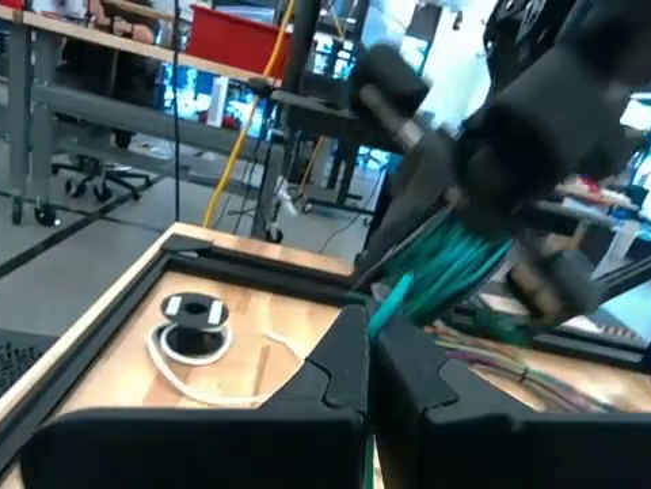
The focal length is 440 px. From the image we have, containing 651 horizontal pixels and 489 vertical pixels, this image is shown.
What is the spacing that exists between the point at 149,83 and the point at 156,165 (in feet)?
1.772

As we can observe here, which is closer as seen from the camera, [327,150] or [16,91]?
[16,91]

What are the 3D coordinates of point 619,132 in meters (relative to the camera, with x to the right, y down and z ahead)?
(0.126, -0.048, 0.189)

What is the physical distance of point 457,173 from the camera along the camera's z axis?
0.238 metres

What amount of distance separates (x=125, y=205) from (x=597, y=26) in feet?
9.686

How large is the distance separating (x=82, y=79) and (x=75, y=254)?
1043 millimetres

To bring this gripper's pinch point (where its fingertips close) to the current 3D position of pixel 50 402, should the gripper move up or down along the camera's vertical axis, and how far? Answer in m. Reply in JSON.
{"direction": "down", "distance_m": 0.095}

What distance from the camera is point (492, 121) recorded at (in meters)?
0.220

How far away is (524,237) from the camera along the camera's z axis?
0.244 metres

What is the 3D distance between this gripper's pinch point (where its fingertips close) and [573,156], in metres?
0.140

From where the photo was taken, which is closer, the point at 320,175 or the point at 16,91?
the point at 16,91

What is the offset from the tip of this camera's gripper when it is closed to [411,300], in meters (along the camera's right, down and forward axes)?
(0.031, 0.006, 0.096)

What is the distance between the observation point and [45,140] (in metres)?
2.174

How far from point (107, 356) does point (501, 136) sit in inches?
14.34

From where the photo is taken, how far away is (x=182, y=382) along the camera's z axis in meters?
0.385

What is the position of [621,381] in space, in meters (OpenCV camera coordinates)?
(0.412, 0.190, 0.608)

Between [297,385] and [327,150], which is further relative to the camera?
[327,150]

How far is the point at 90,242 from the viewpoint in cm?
219.9

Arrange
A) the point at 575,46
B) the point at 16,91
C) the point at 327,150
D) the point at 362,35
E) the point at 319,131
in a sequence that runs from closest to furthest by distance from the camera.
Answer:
1. the point at 575,46
2. the point at 362,35
3. the point at 319,131
4. the point at 16,91
5. the point at 327,150

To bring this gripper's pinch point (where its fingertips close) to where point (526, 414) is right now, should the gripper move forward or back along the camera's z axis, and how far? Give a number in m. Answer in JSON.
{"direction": "back", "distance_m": 0.072}

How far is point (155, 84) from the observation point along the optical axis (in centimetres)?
246.9

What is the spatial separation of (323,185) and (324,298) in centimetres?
331.0

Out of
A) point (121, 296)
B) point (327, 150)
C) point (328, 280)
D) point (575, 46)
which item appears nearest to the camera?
point (575, 46)

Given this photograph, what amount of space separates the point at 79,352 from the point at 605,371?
0.665 m

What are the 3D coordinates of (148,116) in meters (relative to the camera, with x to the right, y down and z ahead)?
(-0.817, -0.591, 2.012)

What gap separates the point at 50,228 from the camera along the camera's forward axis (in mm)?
2227

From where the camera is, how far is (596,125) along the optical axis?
7.48 inches
